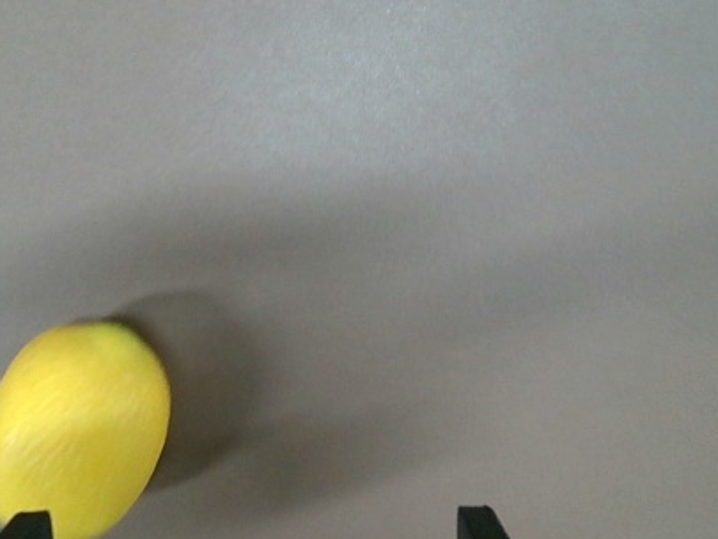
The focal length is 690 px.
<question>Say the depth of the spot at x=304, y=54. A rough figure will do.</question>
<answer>Approximately 26 cm</answer>
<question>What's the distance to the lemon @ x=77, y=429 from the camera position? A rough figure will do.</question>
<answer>Approximately 22 cm</answer>
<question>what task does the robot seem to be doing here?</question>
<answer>probably picking up the yellow fruit</answer>
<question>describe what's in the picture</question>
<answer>A yellow, lemon-like fruit sits at the lower left on a plain grey surface, with two dark gripper tips at the bottom edge.</answer>
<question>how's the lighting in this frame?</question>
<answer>It's fairly dim and soft, with a faint bright patch near the top and blurry shadows across the surface.</answer>
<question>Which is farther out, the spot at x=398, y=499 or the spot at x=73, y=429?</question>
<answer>The spot at x=398, y=499</answer>
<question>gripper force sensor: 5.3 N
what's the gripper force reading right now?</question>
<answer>5.3 N</answer>
